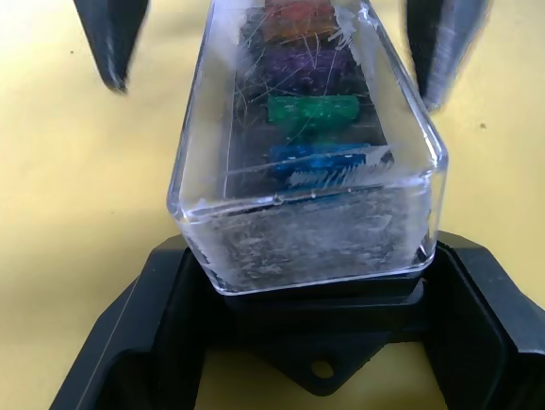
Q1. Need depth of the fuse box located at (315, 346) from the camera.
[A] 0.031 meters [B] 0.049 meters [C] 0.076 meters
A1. C

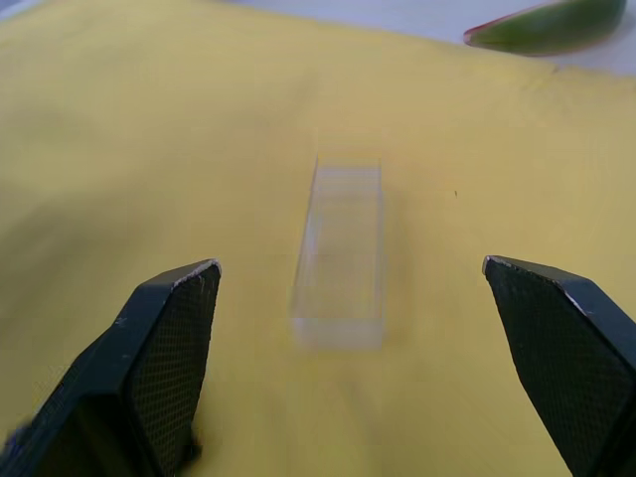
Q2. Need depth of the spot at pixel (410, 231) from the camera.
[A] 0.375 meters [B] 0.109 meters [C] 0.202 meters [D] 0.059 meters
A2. C

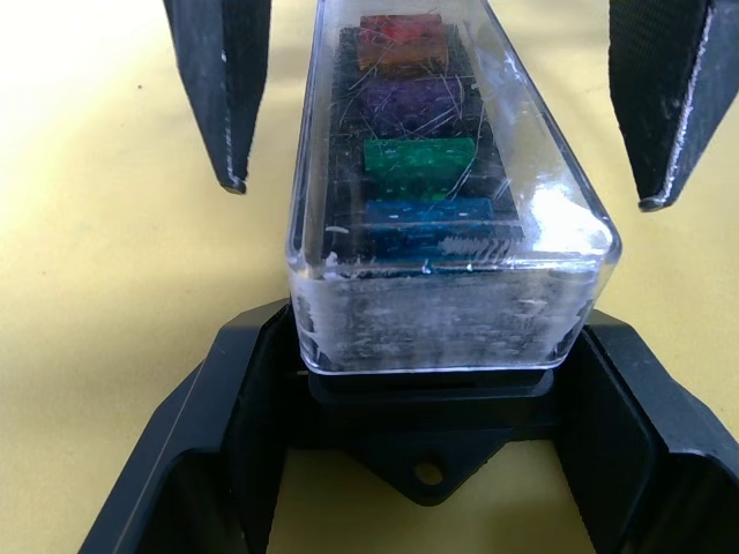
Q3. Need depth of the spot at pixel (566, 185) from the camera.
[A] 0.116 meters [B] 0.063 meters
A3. B

